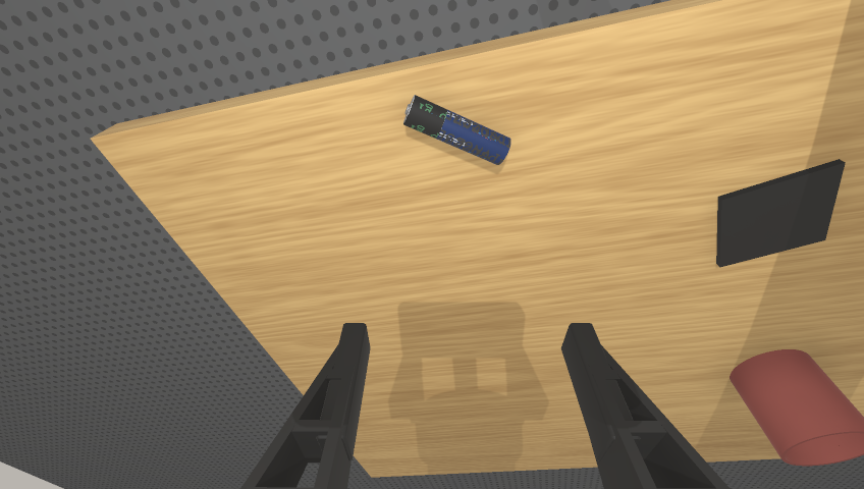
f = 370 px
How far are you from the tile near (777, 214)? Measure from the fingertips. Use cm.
28.3
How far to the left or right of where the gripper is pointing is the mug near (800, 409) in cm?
32.2 to the right
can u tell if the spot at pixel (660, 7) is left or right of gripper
right
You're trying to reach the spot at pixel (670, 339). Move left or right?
right
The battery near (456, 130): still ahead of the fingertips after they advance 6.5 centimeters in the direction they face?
yes
